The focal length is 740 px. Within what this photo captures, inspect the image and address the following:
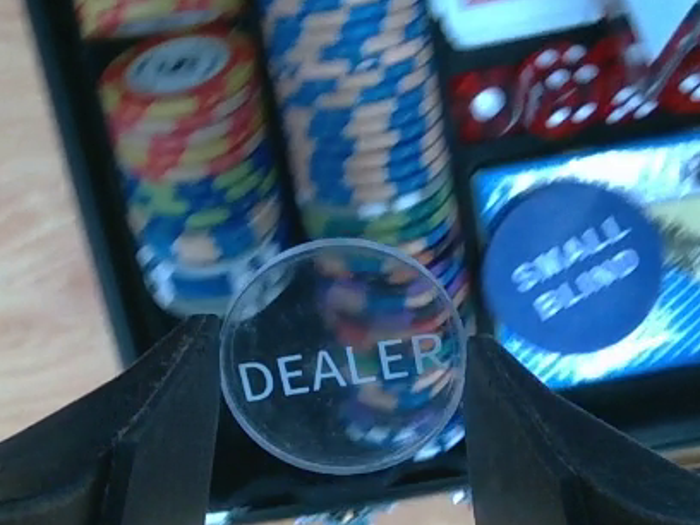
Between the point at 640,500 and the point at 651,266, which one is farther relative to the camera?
the point at 651,266

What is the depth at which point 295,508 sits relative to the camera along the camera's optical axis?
8.23 inches

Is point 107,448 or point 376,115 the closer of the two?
point 107,448

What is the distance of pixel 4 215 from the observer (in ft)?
0.735

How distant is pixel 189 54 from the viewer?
6.91 inches

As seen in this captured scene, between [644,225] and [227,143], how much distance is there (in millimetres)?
109

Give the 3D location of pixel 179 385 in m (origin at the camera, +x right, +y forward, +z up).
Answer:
(-0.024, 0.106, -0.018)

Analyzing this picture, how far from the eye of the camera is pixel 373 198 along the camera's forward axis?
0.177 m

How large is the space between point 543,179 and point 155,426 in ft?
0.435

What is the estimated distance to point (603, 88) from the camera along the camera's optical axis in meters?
0.191

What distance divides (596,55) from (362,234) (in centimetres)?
7.6

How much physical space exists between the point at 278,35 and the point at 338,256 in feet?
0.200

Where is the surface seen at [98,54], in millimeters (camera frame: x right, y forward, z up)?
(-61, 179, 51)

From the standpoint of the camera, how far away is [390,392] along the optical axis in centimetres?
14.5

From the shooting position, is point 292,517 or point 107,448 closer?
point 107,448

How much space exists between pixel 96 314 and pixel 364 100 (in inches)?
4.55

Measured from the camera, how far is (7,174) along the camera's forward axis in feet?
0.726

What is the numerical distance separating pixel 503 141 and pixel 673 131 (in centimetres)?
4.5

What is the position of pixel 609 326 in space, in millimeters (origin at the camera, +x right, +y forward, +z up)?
(70, 199, -17)

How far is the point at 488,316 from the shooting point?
205 mm

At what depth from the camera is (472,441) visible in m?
0.120

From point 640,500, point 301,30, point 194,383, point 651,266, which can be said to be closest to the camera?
point 640,500

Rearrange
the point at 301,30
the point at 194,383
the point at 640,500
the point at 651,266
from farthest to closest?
the point at 651,266 → the point at 301,30 → the point at 194,383 → the point at 640,500
